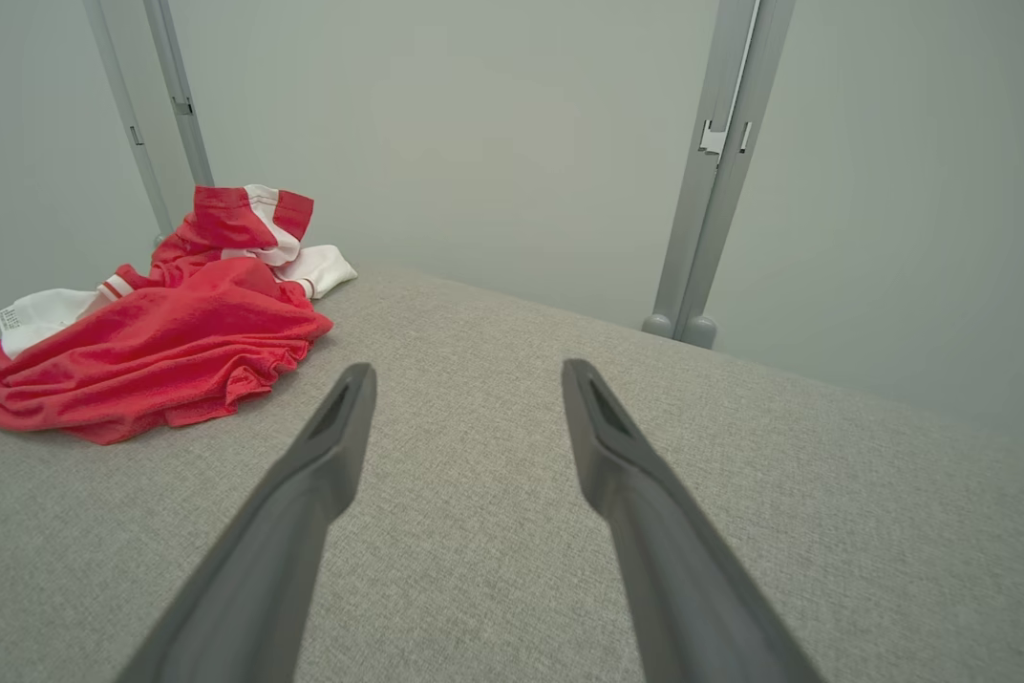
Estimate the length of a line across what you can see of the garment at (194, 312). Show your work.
Actual span ~ 27.0 cm
Endpoints: (9, 430), (302, 245)
Apparent span = sqrt((302 - 9)**2 + (430 - 245)**2) = 347 px
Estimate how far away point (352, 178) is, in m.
0.821
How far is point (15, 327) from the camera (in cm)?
38.1
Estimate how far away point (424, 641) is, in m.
0.185
